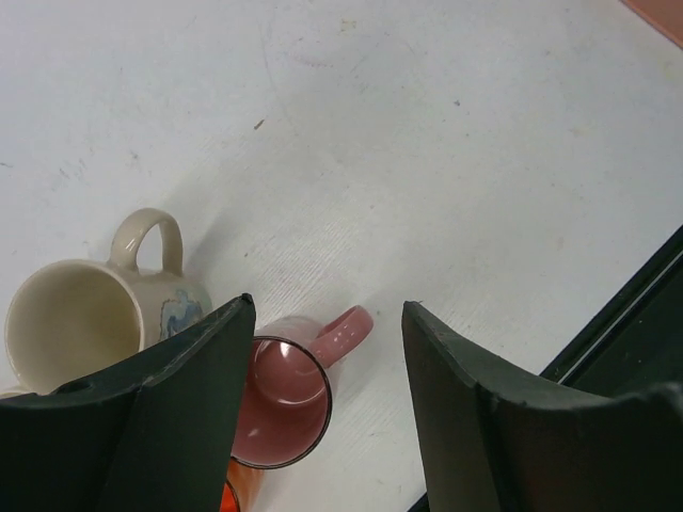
Q1. Could you figure out which of the cream mug at (75, 320) and the pink mug at (283, 395) is farther away?
1) the cream mug 2) the pink mug
A1. 2)

Q2. At what distance from the camera does the spot at (248, 216) appear?
1) 22 cm 2) 39 cm
A2. 2)

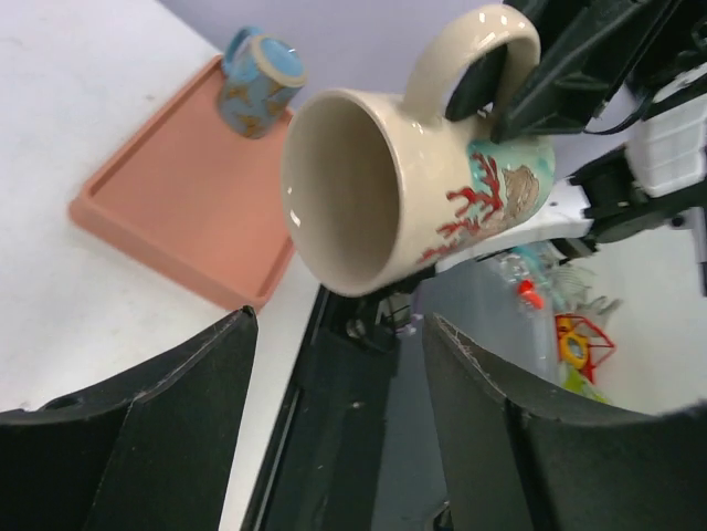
Q3. Could you figure out which of the spot at (658, 74) and the small blue mug at (256, 76) is farther away?
1) the spot at (658, 74) 2) the small blue mug at (256, 76)
A3. 2)

Q4. At what distance from the camera does the spot at (504, 156) appear?
1) 20 cm 2) 29 cm
A4. 1)

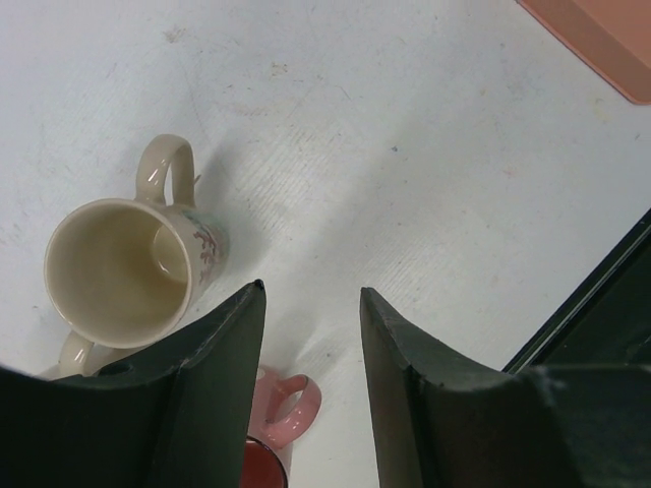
Q5. Could you figure out which of the spot at (172, 154) and the cream mug at (122, 267) is farther away?
1) the cream mug at (122, 267) 2) the spot at (172, 154)
A5. 1)

Q6. At what distance from the camera does the spot at (457, 23) appear?
1) 68 cm 2) 248 cm 3) 35 cm 4) 129 cm
A6. 3)

